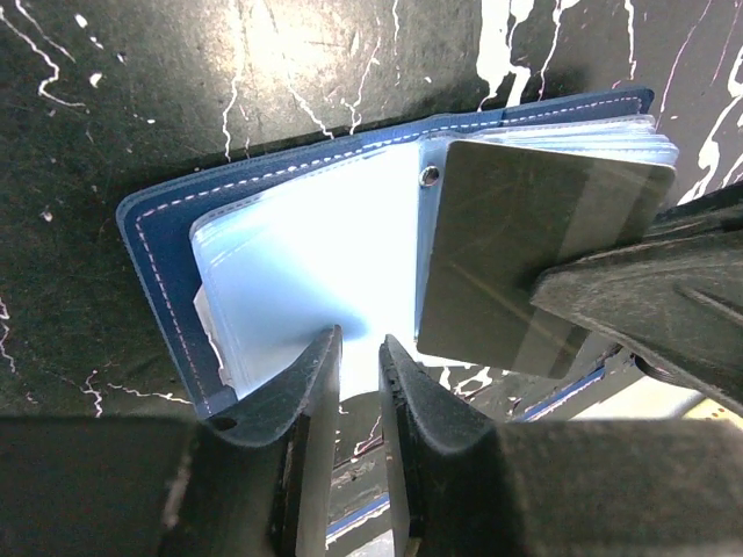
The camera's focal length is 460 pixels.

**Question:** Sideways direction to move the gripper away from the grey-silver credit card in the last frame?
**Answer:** left

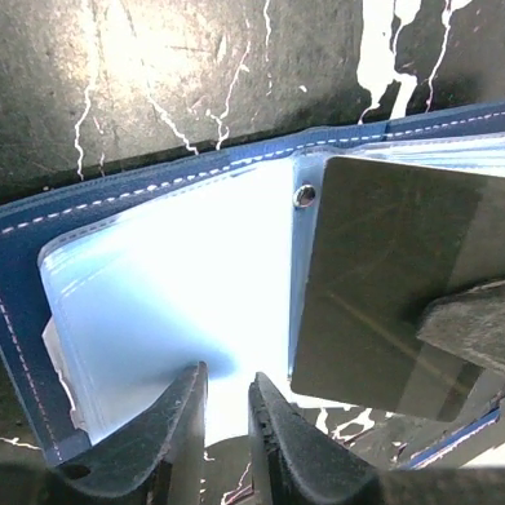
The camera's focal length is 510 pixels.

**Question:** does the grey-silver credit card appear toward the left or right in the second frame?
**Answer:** right

